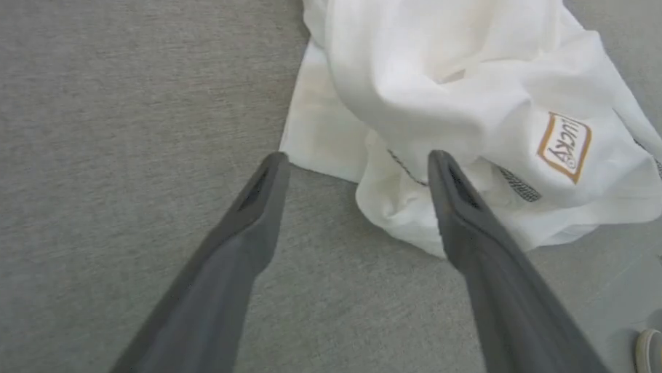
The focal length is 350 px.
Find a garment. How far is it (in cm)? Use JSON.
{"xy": [451, 49], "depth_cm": 15.3}
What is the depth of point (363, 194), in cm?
16.0
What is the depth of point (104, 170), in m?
0.131
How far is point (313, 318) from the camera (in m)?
0.149
